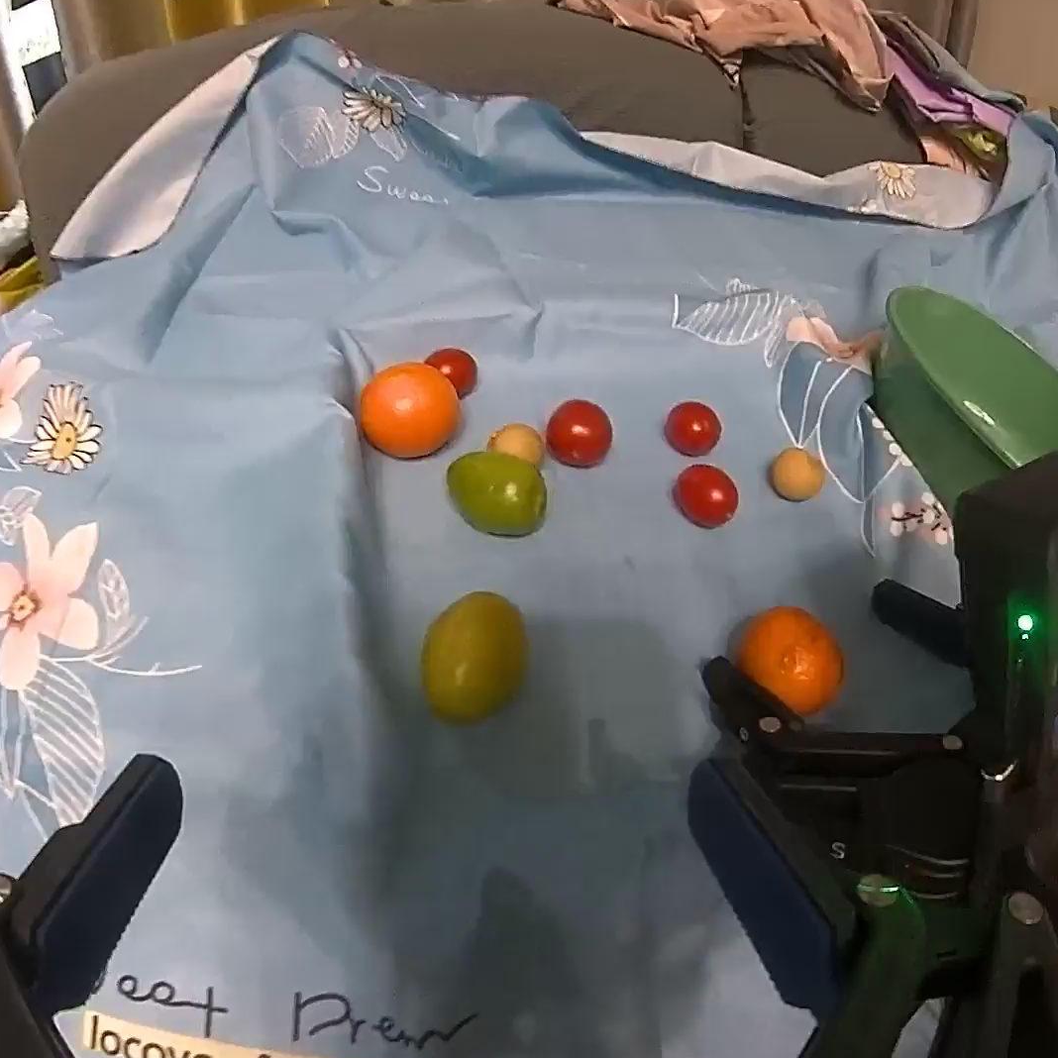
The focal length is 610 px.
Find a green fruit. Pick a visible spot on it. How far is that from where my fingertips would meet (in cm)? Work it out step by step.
Where the fingertips would meet: pixel (441, 746), depth ~ 13.1 cm
Green fruit: pixel (476, 644), depth ~ 19.2 cm
Forward = object depth - fingertip depth = 19.2 - 13.1 = 6.1 cm
Right of the fingertips ~ 1.1 cm
Down from the fingertips ~ -1.7 cm
Distance = sqrt(forward**2 + right**2 + down**2) = sqrt(6.1**2 + 1.1**2 + (-1.7)**2) = 6.4 cm
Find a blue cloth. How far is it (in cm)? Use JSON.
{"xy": [151, 528], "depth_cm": 25.6}
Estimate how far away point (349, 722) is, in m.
0.179
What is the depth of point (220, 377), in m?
0.288
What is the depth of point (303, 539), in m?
0.228
